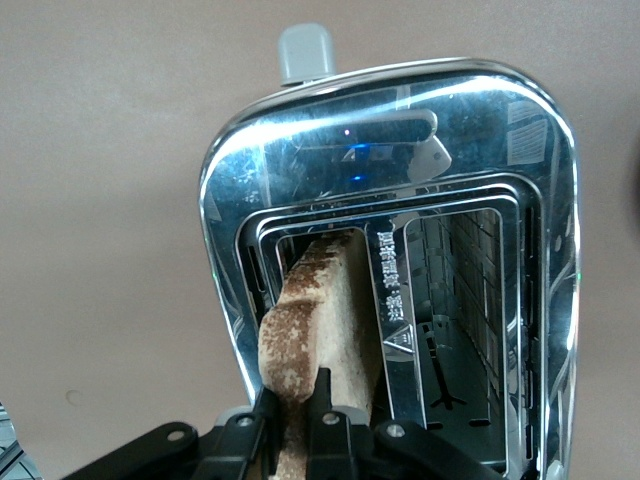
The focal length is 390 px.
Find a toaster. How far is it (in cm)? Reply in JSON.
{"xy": [443, 159], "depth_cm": 14.0}
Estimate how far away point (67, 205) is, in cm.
35.6
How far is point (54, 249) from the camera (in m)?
0.372
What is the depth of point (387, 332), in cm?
16.9
